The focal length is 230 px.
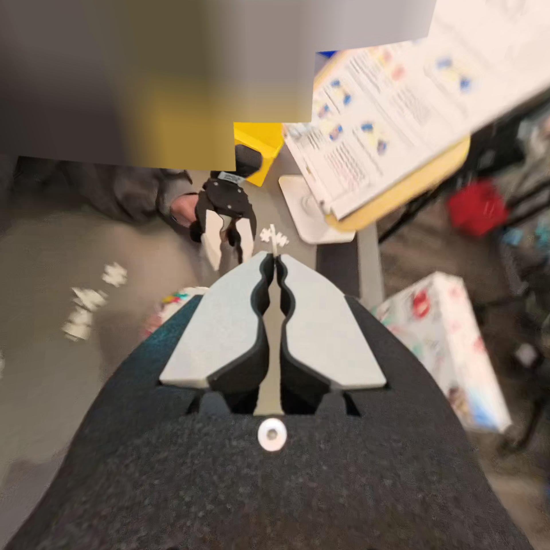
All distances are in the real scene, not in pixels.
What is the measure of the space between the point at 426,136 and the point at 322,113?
21.1 centimetres

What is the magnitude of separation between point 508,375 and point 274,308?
1.872 metres

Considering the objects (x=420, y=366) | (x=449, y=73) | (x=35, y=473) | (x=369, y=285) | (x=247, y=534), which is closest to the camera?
(x=247, y=534)

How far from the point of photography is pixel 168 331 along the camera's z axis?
0.254ft

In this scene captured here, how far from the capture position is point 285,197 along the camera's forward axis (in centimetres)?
60.5

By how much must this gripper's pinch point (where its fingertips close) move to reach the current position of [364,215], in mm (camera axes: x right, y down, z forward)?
(160, -95, 266)

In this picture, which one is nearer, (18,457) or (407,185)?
(18,457)

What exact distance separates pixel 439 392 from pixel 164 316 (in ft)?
0.893

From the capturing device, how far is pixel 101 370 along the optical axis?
327 mm

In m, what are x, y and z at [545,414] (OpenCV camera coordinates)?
(1.620, 0.834, 1.383)

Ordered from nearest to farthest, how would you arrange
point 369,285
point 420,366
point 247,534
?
point 247,534 < point 420,366 < point 369,285

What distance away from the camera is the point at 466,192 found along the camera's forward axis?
2152 millimetres

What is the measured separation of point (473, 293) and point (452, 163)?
190.8 cm

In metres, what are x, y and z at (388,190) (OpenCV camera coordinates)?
(0.191, -0.142, 0.389)

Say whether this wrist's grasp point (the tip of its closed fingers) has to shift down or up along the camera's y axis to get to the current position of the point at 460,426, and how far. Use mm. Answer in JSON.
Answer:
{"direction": "down", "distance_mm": 46}

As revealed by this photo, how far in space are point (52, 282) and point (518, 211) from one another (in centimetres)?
376.1

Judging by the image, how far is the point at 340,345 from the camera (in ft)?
0.242

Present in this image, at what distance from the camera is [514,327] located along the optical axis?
1.708 m

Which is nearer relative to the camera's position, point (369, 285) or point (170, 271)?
point (170, 271)

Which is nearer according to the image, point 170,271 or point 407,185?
point 407,185

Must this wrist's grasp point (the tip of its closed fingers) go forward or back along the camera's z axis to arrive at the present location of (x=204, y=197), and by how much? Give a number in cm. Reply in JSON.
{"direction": "forward", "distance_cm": 20.9}

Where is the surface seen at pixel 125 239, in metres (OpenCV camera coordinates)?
(-0.274, -0.066, 0.425)

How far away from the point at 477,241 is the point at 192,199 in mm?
2679

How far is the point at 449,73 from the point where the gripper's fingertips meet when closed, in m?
0.447

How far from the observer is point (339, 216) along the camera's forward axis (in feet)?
1.409

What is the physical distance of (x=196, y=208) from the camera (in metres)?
0.340

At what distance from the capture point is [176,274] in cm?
42.4
